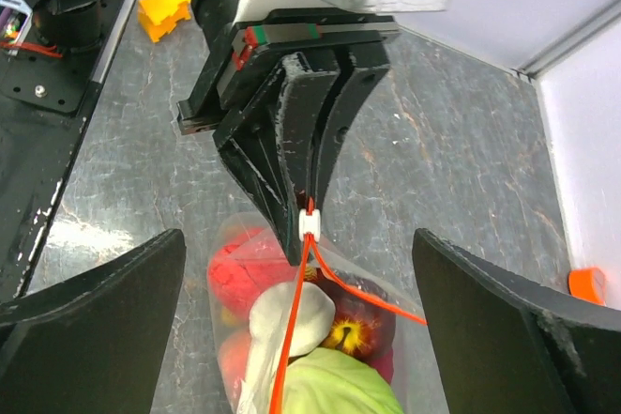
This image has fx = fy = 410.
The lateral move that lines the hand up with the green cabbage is 2.1 centimeters to the right.
